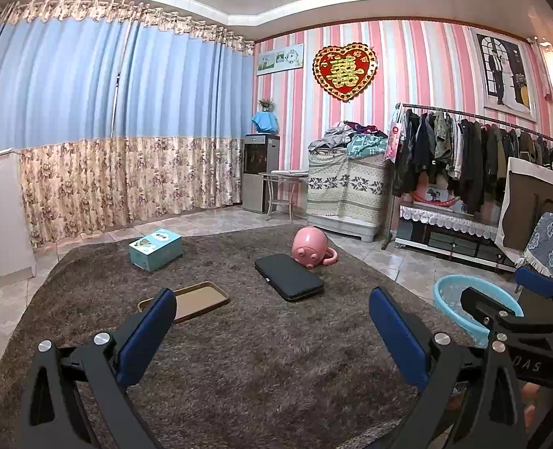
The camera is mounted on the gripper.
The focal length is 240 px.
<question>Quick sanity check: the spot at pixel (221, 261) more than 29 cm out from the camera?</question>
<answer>yep</answer>
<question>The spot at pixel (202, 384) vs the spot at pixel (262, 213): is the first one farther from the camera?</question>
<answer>nope</answer>
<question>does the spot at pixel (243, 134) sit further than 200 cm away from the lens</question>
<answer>yep</answer>
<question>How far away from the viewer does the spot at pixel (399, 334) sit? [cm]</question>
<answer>7.8</answer>
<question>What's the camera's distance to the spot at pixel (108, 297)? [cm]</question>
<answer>32.5</answer>
